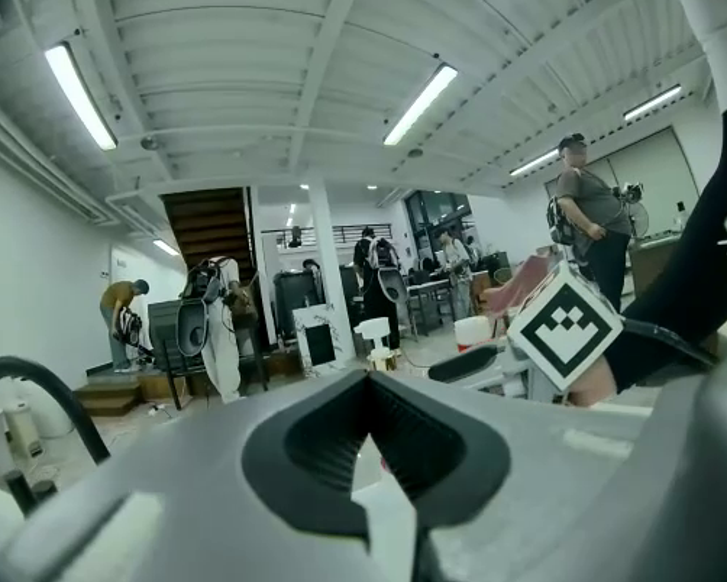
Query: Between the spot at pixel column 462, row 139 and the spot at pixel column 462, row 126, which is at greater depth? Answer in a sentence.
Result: The spot at pixel column 462, row 139 is deeper.
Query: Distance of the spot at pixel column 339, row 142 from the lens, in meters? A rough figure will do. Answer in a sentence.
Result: The depth is 2.5 m.
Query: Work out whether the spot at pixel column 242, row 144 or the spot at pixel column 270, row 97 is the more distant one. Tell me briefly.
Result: Looks like the spot at pixel column 242, row 144.
